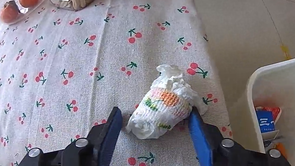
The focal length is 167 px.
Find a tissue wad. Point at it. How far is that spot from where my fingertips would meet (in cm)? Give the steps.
Where the fingertips would meet: pixel (157, 116), depth ≈ 12.9 cm
Tissue wad: pixel (165, 107), depth ≈ 10.3 cm
Ahead = object depth - fingertip depth = 10.3 - 12.9 = -2.6 cm
Right of the fingertips ≈ 0.5 cm
Down from the fingertips ≈ -1.3 cm
Distance = √(ahead² + right² + down²) = √((-2.6)² + 0.5² + (-1.3)²) = 2.9 cm
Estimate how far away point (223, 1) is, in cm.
62.1
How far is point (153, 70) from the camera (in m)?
0.143
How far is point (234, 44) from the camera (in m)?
0.521
